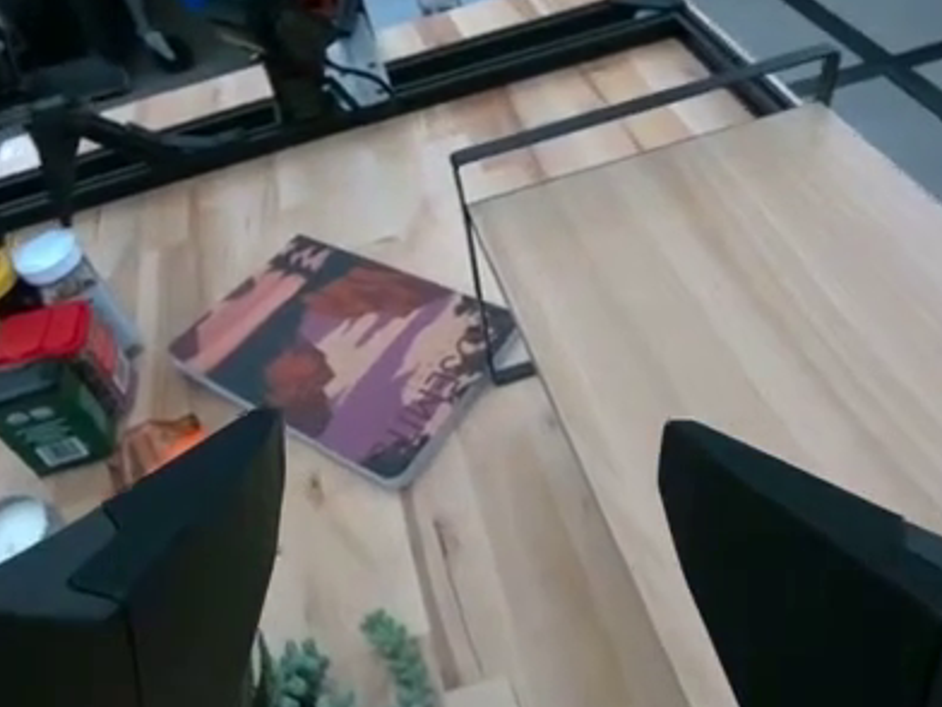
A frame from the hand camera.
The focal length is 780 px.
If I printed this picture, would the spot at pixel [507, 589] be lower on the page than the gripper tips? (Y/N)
Y

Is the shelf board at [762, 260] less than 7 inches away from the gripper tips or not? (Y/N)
N

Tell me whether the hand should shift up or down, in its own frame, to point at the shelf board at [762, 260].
down

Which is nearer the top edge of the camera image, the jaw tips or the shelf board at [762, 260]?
the shelf board at [762, 260]

